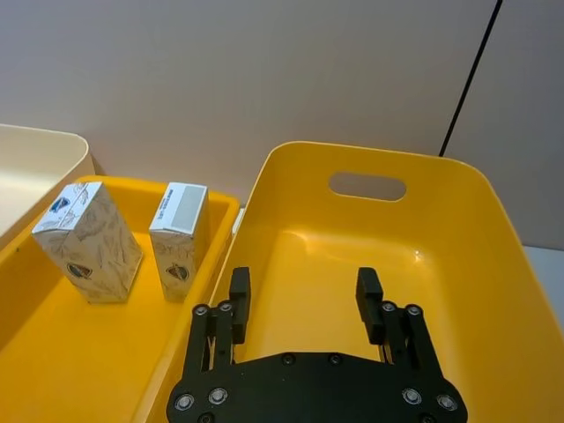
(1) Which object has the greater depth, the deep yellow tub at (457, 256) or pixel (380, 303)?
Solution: the deep yellow tub at (457, 256)
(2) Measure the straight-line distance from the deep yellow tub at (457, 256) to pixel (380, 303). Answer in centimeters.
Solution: 22.9 centimeters
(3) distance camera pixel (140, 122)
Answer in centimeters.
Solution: 39.2 centimeters
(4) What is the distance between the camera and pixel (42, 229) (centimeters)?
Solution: 26.2 centimeters
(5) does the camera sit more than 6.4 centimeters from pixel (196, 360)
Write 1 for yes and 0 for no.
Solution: 1
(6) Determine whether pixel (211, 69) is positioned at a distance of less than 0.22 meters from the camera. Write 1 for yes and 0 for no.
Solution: 0
